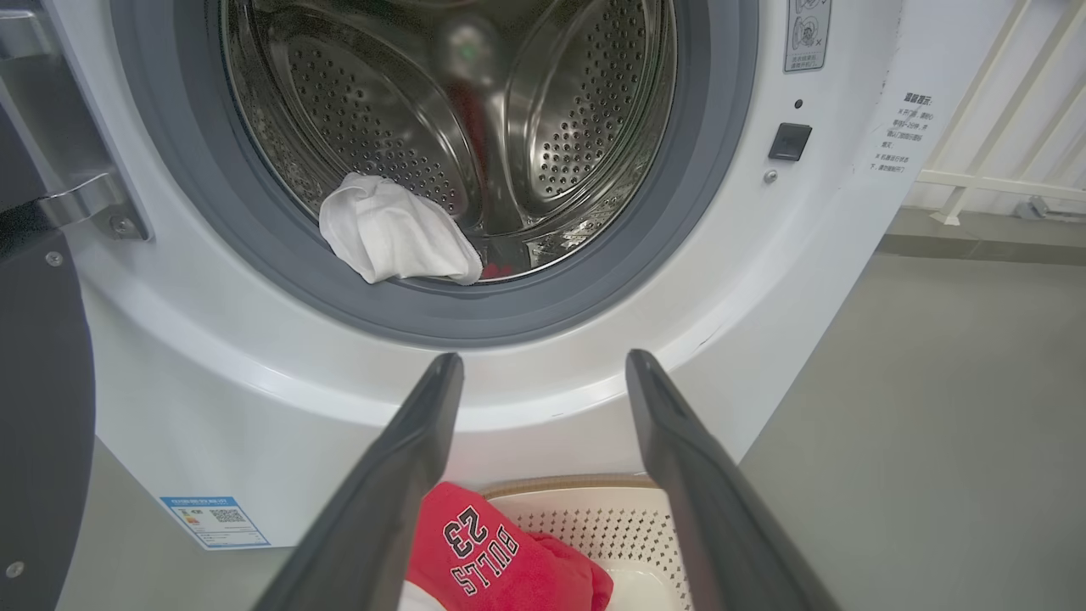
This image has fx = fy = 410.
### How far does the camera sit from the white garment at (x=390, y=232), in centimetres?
33.4 cm.

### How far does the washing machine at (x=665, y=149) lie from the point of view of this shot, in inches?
11.0 in.

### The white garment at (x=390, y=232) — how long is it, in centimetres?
13.7 cm.

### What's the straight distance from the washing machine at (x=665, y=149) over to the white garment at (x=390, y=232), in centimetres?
21.9 cm.

